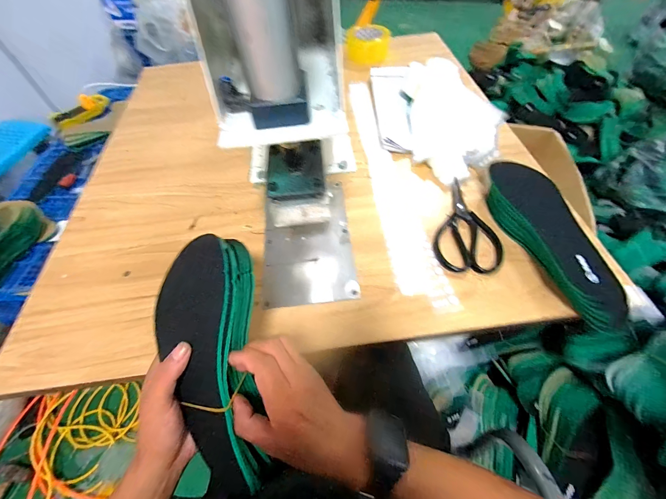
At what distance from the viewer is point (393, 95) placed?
0.655 meters

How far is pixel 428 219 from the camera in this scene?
1.547ft

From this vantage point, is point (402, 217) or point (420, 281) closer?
point (420, 281)

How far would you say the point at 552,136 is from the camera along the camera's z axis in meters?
1.247

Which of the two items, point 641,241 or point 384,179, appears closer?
point 384,179

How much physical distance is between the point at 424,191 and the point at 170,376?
0.460 metres

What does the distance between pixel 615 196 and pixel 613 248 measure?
1.737 ft

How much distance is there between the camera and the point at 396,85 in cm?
66.0

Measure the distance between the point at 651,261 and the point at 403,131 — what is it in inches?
42.29

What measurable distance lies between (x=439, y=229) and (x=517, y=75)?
6.800ft

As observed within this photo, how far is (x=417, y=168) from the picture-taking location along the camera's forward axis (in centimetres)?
54.0

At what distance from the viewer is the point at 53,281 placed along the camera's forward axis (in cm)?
45.3

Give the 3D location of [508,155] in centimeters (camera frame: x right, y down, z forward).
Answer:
(35.5, -19.0, 56.9)

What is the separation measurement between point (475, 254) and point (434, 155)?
0.215 meters

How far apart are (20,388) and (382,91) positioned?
829 millimetres

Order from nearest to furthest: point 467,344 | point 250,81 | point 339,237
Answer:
1. point 250,81
2. point 339,237
3. point 467,344

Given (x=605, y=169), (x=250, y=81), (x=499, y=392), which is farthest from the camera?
(x=605, y=169)

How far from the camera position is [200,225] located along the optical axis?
49.6 cm

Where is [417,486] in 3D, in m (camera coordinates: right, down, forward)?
(0.093, 0.262, 0.310)

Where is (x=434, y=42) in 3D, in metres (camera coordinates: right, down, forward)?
(0.299, -0.607, 0.823)

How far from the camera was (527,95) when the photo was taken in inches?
71.44

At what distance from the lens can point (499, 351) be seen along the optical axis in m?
0.921

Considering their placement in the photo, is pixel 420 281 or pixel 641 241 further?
pixel 641 241
